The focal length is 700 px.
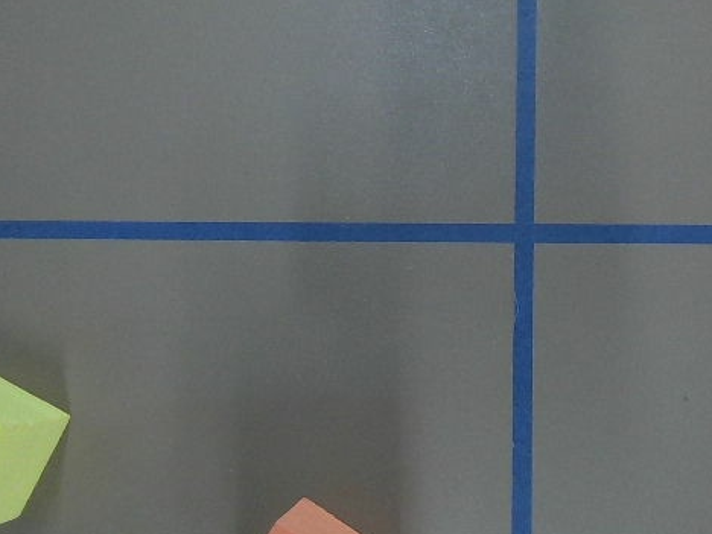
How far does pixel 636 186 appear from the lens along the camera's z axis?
35.8 cm

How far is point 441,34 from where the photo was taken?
14.99 inches

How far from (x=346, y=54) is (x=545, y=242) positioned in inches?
5.82

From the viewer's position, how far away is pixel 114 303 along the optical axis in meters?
0.387

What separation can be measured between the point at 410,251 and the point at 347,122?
78 mm

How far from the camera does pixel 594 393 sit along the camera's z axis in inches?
13.73

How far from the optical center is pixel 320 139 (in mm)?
383

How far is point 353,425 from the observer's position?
36.2 centimetres

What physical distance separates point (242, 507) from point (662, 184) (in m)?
0.275

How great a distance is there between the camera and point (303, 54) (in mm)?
389

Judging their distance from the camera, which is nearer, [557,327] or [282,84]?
[557,327]

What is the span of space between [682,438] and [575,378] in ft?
0.199

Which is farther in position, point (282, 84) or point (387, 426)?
point (282, 84)

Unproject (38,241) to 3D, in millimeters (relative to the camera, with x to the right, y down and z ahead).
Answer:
(-173, -14, 396)

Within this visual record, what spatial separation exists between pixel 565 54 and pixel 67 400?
32.3 centimetres

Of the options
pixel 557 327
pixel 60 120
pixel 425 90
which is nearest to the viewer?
pixel 557 327

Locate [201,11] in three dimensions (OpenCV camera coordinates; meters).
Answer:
(-0.085, -0.141, 0.400)

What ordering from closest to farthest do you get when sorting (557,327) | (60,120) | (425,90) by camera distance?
(557,327) → (425,90) → (60,120)

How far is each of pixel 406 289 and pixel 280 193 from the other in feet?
0.280

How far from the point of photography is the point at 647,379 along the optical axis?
1.136 feet

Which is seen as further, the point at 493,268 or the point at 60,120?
the point at 60,120

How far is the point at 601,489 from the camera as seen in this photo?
343 millimetres

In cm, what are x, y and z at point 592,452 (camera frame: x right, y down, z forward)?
(12.0, 9.4, 34.5)
